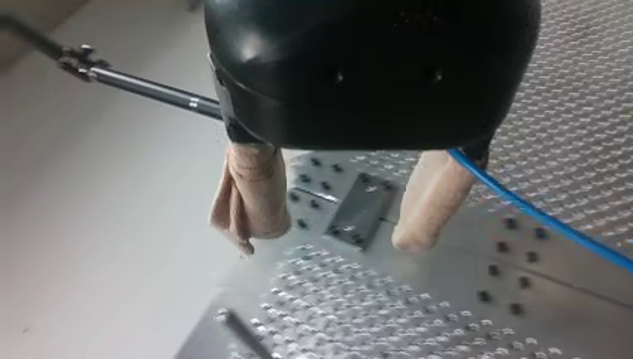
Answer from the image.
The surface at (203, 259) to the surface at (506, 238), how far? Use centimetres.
107.5 cm
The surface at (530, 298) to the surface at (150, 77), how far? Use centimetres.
183.7 cm
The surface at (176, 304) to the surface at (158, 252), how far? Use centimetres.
20.6 cm
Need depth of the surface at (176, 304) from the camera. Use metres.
1.311 m
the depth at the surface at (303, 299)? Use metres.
0.479 m
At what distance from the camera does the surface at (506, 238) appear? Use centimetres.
47.7 cm
